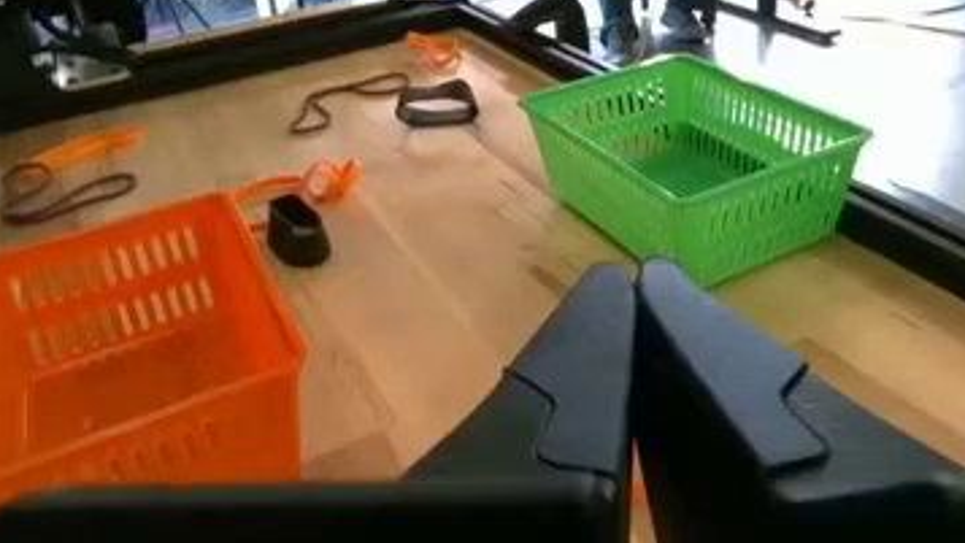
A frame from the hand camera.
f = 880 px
[request] What's the left-right separation from the fingertips to the green basket at (701, 163)?
A: 7.1 centimetres to the right B: 7.1 centimetres to the left
[reply] A
[request] What is the separation between the fingertips and the orange basket at (106, 336)?
A: 34.8 centimetres B: 52.7 centimetres
[reply] A
